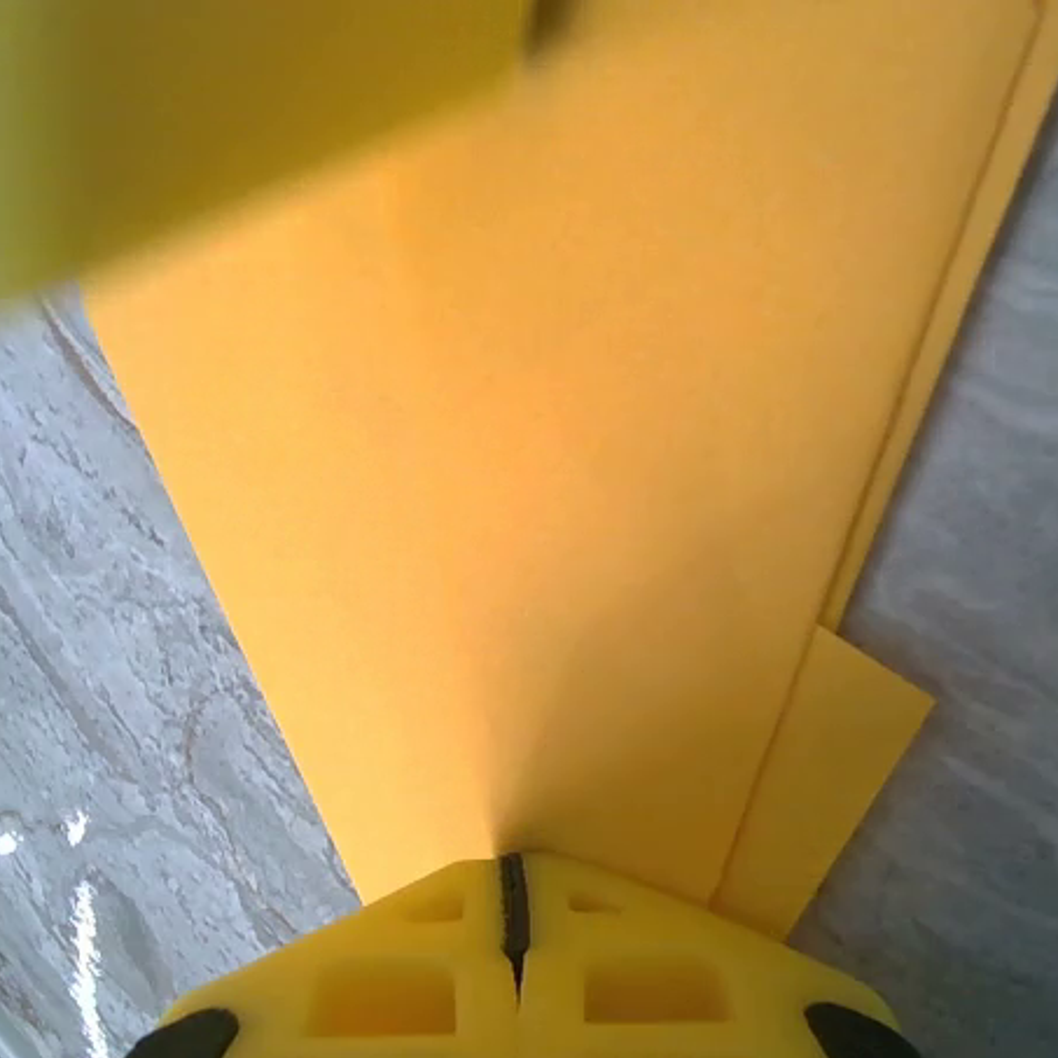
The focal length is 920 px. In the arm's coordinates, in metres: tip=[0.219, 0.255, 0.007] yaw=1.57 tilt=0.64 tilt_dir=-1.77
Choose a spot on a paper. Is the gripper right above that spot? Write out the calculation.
Paper: at (557, 468)
Where the gripper would land: (530, 899)
Offset right in the picture ≈ 0.005 m
Offset up in the picture ≈ 0.047 m
Picture right, in the arm's axes = (cos(yaw), sin(yaw)) = (cos(1.57), sin(1.57)) = (0.001, 1.000)
Picture up, in the arm's axes = (-sin(yaw), cos(yaw)) = (-1.000, 0.001)
Move = offset right × picture right + offset up × picture up = 0.005 × (0.001, 1.000) + 0.047 × (-1.000, 0.001) = (-0.047, 0.005) m
Goal = tip + move = (0.219, 0.255) + (-0.047, 0.005) = (0.172, 0.260) m
Length of the move = √((-0.047)² + 0.005²) = 0.047 m
Lined up (within 0.02 m)? 0.047 ≥ 0.02, so no
